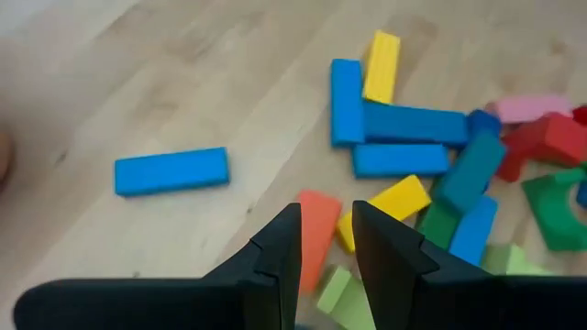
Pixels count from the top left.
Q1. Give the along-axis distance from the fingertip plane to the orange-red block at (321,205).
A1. 8.0 centimeters

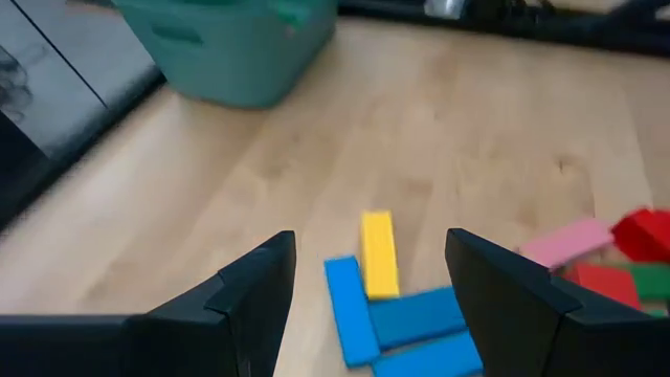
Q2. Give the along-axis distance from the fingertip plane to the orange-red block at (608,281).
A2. 7.0 centimeters

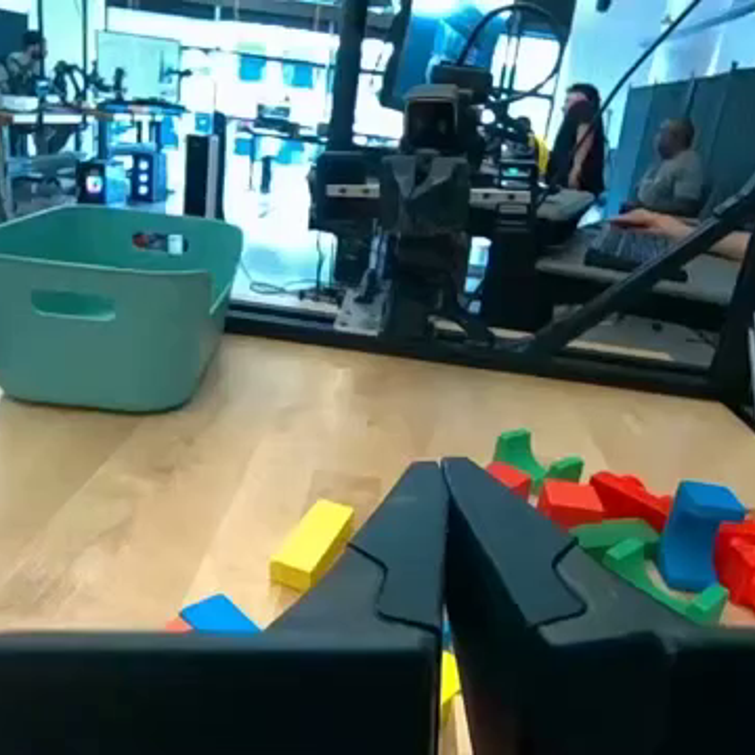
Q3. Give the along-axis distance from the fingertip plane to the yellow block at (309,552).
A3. 22.4 centimeters

